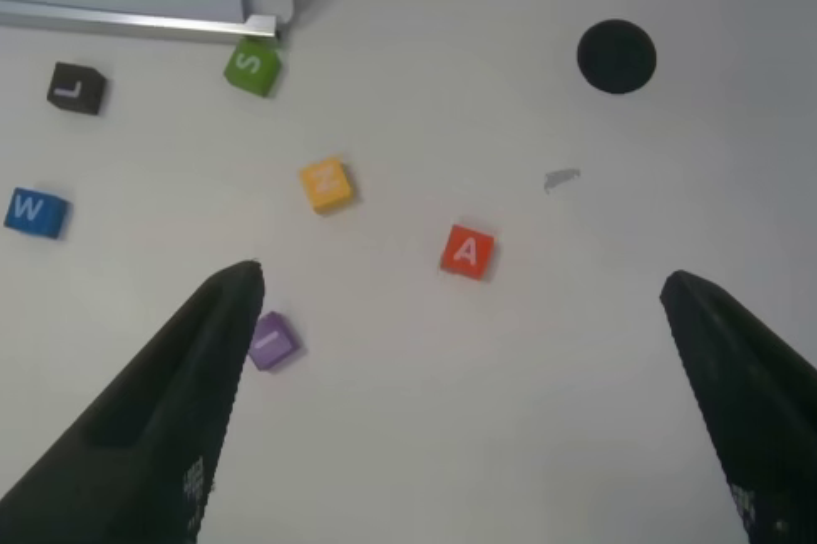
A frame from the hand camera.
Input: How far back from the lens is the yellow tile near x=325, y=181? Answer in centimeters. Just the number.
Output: 37.3
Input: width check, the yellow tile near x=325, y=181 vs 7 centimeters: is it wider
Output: no
